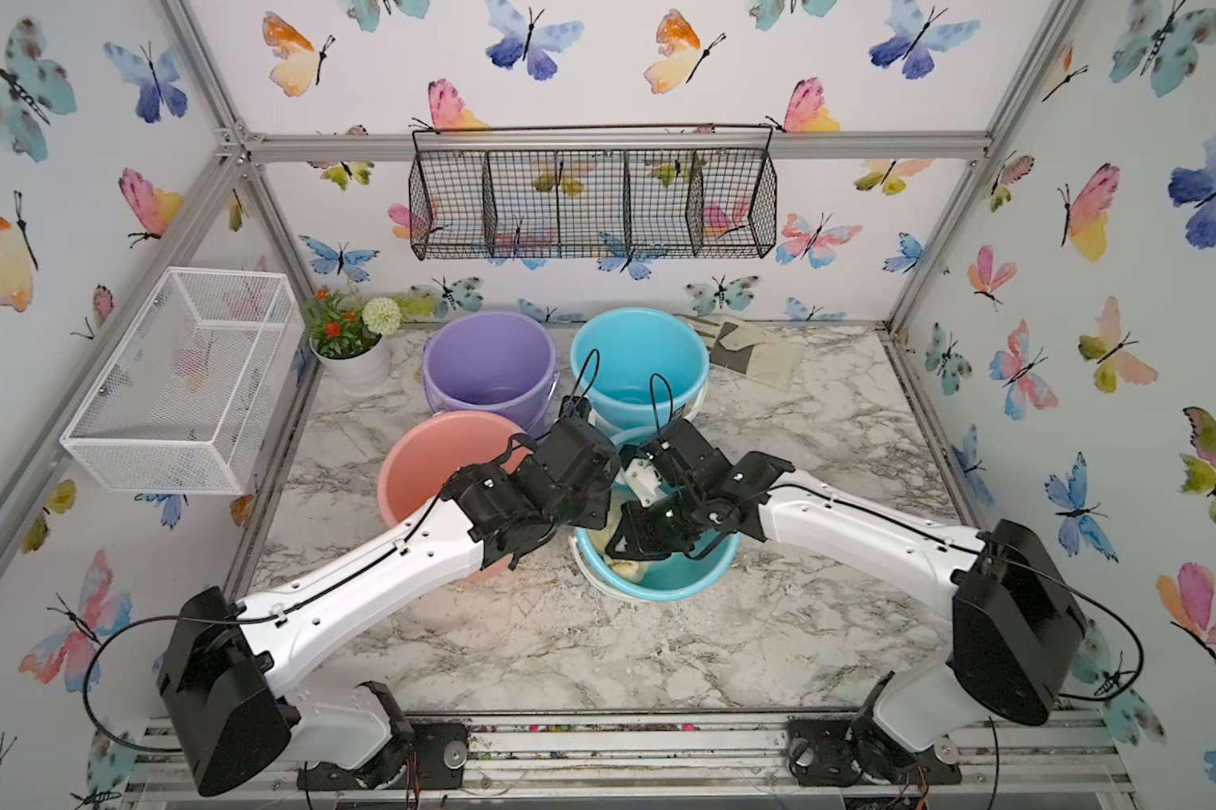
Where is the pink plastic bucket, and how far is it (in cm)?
(411, 459), 83.7 cm
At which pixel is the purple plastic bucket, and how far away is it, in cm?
(497, 357), 95.2 cm
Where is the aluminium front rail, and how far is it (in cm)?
(500, 751), 76.4 cm
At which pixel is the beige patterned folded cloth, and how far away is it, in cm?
(739, 346), 119.8 cm
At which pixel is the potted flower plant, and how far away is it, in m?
(351, 340), 1.021 m
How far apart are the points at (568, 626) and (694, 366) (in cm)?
42.5
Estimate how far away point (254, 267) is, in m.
1.047
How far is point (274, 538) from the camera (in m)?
0.948
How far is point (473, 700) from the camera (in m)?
0.804
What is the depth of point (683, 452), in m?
0.656
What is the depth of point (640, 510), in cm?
73.7
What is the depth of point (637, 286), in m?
1.202
